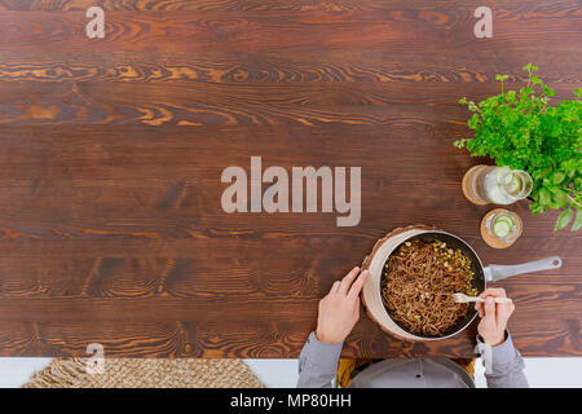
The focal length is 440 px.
The z-distance from the camera to the whole wheat spaghetti is 104.6 cm.
Seen from the camera, the fork lies at a depth of 101.6 cm.
The depth of the spot at pixel (485, 344) is 112.1 cm.
From where the picture was taken, the spot at pixel (226, 135) is about 116.9 cm away.
Relative to the camera, the spot at pixel (142, 152) sits at a depth of 116.6 cm.
The segment joining the fork at (476, 299) and the whole wheat spaghetti at (426, 286) has a length of 11.5 cm.
Relative to the camera, the spot at pixel (404, 179) sits at a depth of 116.2 cm.
